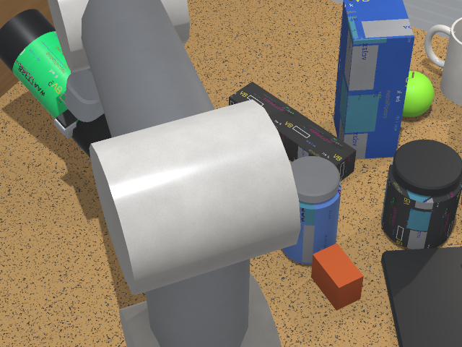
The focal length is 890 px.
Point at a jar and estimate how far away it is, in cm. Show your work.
Position in the image: (421, 194)
Edges: (414, 248), (431, 140)
Size in the image = √((431 - 414)² + (248 - 140)²) = 109 px
Real size ≈ 12.6 cm
Depth = focal length · real size / size in the image = 890 · 12.6 / 109 = 102.9 cm
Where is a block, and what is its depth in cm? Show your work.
Position in the image: (336, 276)
Edges: (318, 252), (355, 300)
Size in the image = √((355 - 318)² + (300 - 252)²) = 61 px
Real size ≈ 6.8 cm
Depth = focal length · real size / size in the image = 890 · 6.8 / 61 = 99.2 cm
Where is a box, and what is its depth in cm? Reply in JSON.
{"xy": [372, 75], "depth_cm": 104.4}
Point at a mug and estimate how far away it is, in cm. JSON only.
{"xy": [452, 61], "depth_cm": 117.9}
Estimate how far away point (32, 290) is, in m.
1.018
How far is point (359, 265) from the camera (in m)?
1.031
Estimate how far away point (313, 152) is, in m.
1.102
